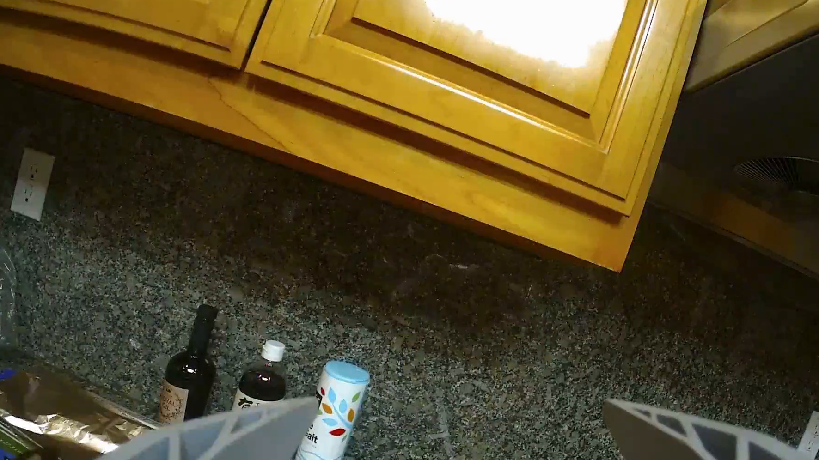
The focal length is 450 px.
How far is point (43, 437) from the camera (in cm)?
50.0
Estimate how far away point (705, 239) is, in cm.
80.1
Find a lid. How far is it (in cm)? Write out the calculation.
Position in the image: (345, 372)
Endpoints: (325, 365), (369, 380)
Apparent size = sqrt((369 - 325)^2 + (380 - 365)^2) = 46 px
Physical size: about 6.5 cm
Distance = focal length * physical size / apparent size = 450 * 6.5 / 46 = 63.6 cm
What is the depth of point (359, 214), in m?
0.72
